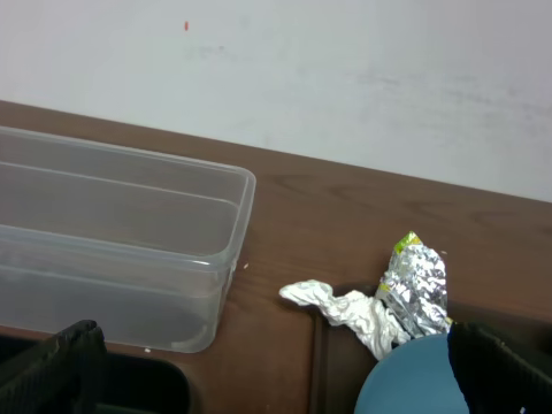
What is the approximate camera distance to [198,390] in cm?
25.3

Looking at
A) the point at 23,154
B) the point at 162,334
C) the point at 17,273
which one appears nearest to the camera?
the point at 17,273

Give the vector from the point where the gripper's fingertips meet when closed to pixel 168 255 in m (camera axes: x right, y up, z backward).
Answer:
(-0.065, 0.004, -0.135)

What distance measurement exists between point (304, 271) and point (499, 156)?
0.417 meters

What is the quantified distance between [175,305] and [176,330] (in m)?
0.025

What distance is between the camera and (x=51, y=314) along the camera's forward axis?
254 millimetres

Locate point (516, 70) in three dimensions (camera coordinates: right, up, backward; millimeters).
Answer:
(344, 195, -529)

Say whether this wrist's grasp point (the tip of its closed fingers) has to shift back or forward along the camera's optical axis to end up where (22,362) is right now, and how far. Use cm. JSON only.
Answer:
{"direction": "back", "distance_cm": 2.4}

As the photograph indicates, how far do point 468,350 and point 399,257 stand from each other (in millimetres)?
281

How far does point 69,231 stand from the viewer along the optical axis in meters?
0.370

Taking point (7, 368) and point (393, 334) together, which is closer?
point (7, 368)

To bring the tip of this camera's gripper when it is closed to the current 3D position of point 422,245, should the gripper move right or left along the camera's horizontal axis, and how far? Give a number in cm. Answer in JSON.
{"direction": "right", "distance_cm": 14.3}

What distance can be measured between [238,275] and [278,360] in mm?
98

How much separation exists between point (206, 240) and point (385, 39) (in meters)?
0.388

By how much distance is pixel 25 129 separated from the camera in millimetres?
557

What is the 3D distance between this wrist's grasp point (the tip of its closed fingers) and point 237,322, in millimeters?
223

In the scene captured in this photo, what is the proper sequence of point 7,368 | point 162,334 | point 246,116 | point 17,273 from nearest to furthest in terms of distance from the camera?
point 7,368 → point 17,273 → point 162,334 → point 246,116

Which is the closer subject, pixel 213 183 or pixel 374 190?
pixel 213 183

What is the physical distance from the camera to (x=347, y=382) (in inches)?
10.84

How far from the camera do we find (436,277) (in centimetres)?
34.6

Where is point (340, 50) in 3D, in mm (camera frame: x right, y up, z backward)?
(94, 228, -541)

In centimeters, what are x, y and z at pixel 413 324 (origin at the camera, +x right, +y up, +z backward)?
(11.3, -9.6, -30.5)

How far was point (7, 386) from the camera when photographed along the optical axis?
0.066m

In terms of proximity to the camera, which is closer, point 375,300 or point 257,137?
point 375,300

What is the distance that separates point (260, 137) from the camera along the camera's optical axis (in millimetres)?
618

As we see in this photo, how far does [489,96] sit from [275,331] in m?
0.479

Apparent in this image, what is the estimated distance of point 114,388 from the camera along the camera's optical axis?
240 mm
